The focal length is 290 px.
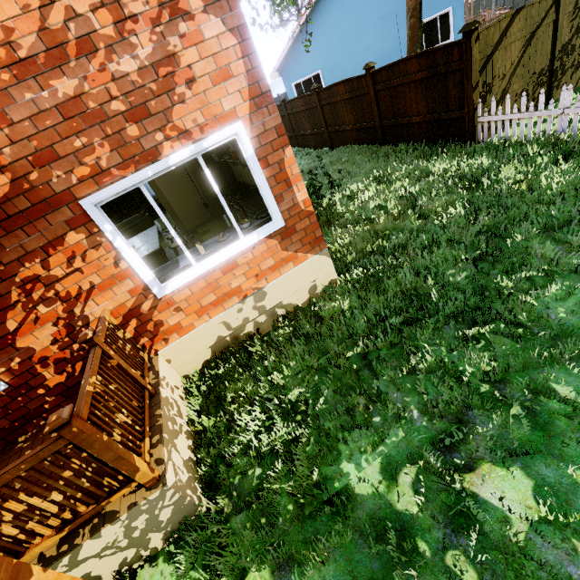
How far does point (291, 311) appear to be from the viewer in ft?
15.8

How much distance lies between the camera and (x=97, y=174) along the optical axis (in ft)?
10.1

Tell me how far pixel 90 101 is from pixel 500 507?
5.02m

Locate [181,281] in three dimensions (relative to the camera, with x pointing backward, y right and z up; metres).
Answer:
(-3.88, -1.45, 0.12)

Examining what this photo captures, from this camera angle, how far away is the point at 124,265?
354 centimetres

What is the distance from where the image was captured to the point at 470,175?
230 inches

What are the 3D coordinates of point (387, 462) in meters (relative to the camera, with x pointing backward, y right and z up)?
(-2.70, 0.91, -1.61)

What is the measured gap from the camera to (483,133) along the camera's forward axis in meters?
7.38

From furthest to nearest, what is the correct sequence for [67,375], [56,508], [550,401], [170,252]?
[170,252]
[67,375]
[550,401]
[56,508]

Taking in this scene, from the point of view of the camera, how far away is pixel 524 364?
114 inches

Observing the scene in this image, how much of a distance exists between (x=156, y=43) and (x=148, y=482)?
13.5 ft

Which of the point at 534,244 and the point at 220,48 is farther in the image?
the point at 534,244

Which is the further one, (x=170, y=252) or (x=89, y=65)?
(x=170, y=252)

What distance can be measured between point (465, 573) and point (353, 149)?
11469 millimetres

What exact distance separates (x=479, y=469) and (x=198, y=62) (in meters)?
4.70

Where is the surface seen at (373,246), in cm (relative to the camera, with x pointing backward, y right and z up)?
(-551, 159, 83)

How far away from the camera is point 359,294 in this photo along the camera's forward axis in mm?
4480

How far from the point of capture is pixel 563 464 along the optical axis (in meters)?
2.24

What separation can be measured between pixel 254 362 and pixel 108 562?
8.08 feet

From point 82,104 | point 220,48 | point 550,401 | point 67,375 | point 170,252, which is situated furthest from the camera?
point 170,252

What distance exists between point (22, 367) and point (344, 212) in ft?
21.1

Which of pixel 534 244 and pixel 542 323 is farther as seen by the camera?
pixel 534 244

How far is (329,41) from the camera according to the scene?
655 inches
